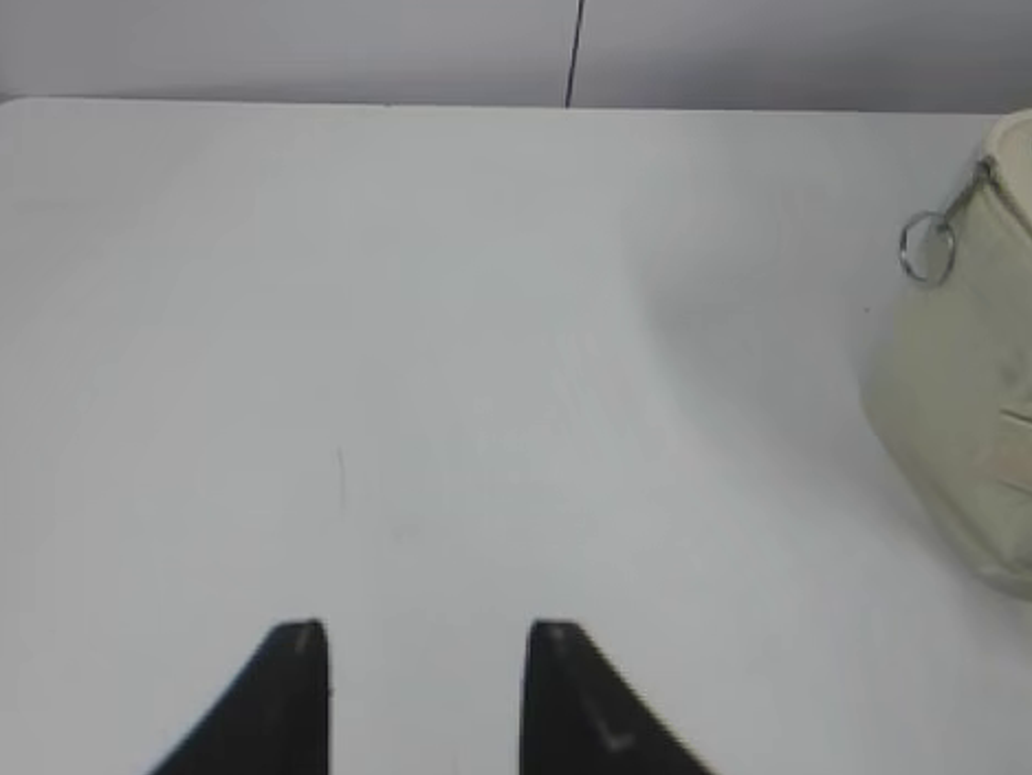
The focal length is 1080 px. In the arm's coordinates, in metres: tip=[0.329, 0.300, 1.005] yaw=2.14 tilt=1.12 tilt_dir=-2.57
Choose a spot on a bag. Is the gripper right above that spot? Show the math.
Bag: at (995, 368)
Where the gripper would land: below the picture
Error right in the picture: about 0.205 m
Error up in the picture: about 0.219 m
Picture right, in the arm's axes = (cos(yaw), sin(yaw)) = (cos(2.14), sin(2.14)) = (-0.539, 0.842)
Picture up, in the arm's axes = (-sin(yaw), cos(yaw)) = (-0.842, -0.539)
Move = error right * picture right + error up * picture up = 0.205 * (-0.539, 0.842) + 0.219 * (-0.842, -0.539) = (-0.295, 0.055) m
Target = tip + move = (0.329, 0.300) + (-0.295, 0.055) = (0.034, 0.355) m
Length of the move = sqrt((-0.295)^2 + 0.055^2) = 0.300 m
Lined up (within 0.02 m)? 0.300 >= 0.02, so no
